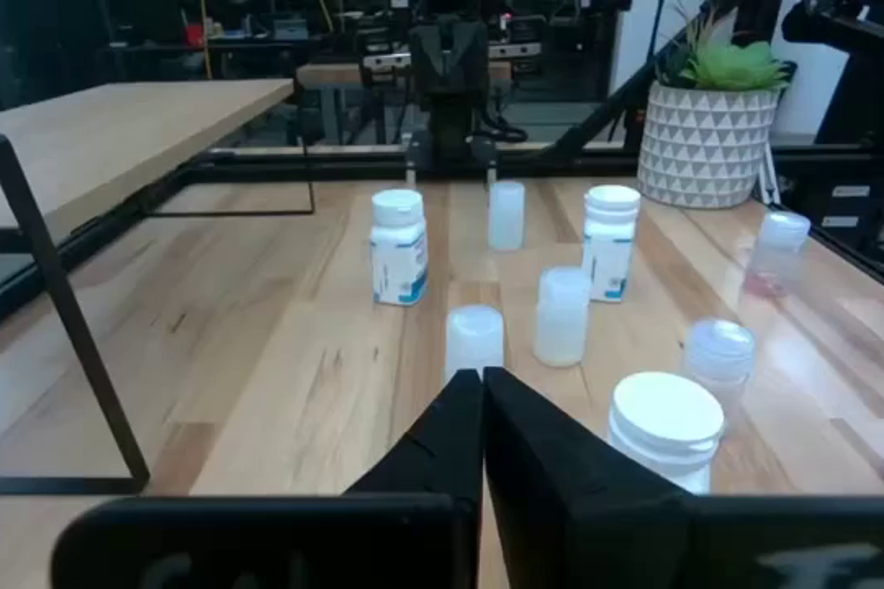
**Question:** What's the end-to-end length of the small translucent bottle at (775, 267)? Measure in cm.
**Answer:** About 6.6 cm

**Question:** So how far away from us is the small translucent bottle at (775, 267) in this picture? Measure in cm.
**Answer:** About 41.6 cm

